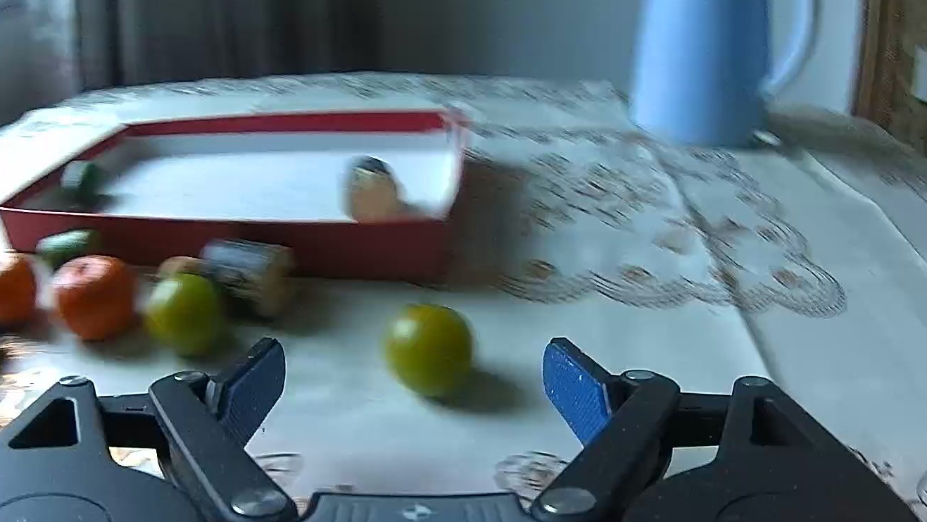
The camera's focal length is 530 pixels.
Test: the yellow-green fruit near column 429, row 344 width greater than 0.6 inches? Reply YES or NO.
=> YES.
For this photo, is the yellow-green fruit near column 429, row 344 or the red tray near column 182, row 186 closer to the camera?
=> The yellow-green fruit.
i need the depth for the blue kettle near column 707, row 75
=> 16.9 inches.
